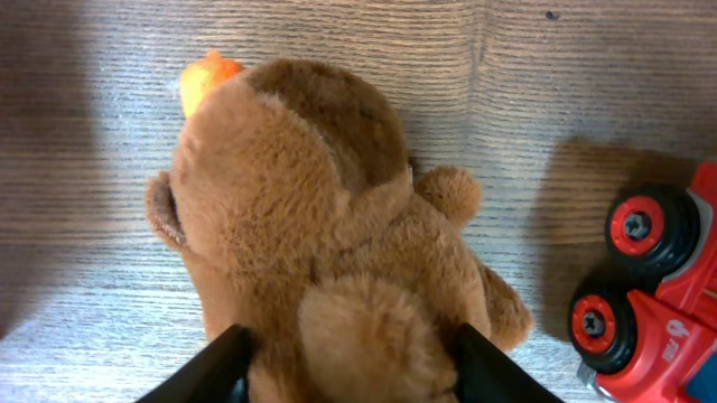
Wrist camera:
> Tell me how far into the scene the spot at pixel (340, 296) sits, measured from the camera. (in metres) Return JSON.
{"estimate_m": 0.075}
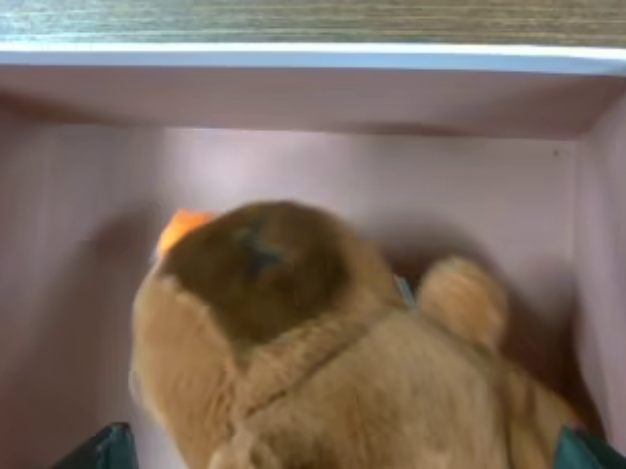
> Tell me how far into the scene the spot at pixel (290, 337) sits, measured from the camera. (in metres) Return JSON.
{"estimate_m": 0.133}
